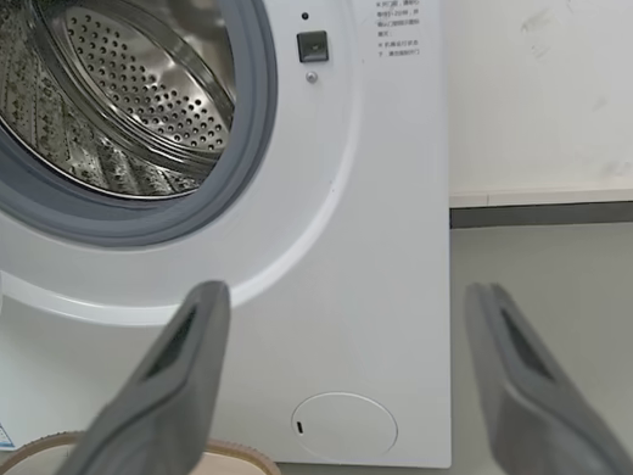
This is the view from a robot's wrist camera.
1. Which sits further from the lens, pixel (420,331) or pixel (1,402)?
That's pixel (1,402).
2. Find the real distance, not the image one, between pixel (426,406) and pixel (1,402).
Best guess: 492 millimetres.
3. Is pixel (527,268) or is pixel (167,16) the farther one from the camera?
The farther one is pixel (527,268).
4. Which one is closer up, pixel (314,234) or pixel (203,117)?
That's pixel (314,234).
